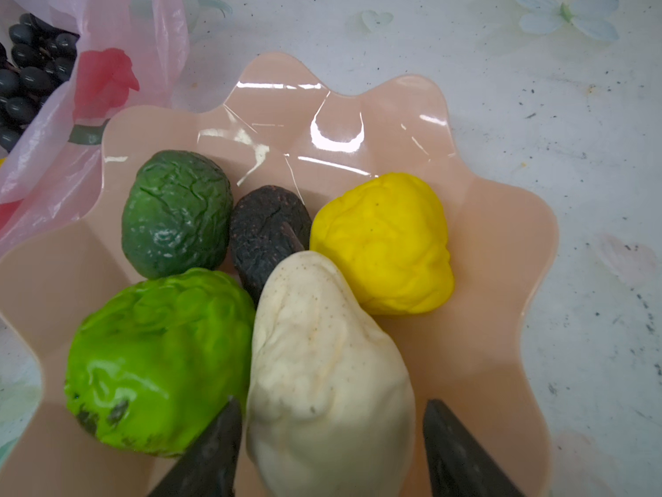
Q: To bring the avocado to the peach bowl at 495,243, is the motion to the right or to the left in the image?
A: Right
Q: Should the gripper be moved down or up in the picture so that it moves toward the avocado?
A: Up
